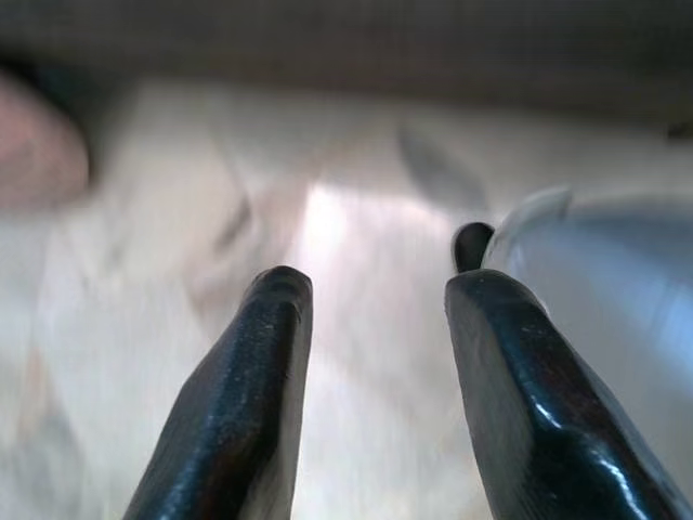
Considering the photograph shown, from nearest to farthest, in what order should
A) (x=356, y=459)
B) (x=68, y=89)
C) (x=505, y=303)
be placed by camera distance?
(x=505, y=303) → (x=356, y=459) → (x=68, y=89)

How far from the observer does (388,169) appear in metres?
0.645

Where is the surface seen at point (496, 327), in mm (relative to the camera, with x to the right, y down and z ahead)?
(23, 11, 69)

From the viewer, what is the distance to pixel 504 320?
69 mm

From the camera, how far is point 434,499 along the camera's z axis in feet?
1.964

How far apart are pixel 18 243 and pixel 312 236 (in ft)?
1.818

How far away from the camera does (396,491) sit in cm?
60.8

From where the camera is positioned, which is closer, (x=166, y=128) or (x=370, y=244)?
(x=370, y=244)

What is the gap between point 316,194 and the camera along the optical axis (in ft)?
2.173

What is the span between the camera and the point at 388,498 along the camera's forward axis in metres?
0.608

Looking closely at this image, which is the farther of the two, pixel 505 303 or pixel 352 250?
pixel 352 250

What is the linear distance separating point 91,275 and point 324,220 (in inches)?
16.66

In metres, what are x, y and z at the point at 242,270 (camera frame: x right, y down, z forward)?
(-0.169, 0.018, 0.684)

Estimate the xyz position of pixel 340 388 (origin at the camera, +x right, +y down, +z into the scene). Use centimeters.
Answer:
(-1.5, 18.8, 63.6)

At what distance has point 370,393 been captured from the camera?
0.627 meters

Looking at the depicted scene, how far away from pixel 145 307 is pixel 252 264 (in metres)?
0.197

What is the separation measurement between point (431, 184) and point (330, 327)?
0.836 ft

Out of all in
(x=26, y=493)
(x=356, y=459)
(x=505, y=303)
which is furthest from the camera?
(x=26, y=493)

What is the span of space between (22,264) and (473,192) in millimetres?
777

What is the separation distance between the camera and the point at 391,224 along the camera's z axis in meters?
0.638

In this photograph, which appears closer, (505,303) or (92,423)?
(505,303)

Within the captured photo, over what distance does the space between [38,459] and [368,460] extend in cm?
56.5

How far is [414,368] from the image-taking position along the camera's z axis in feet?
2.032
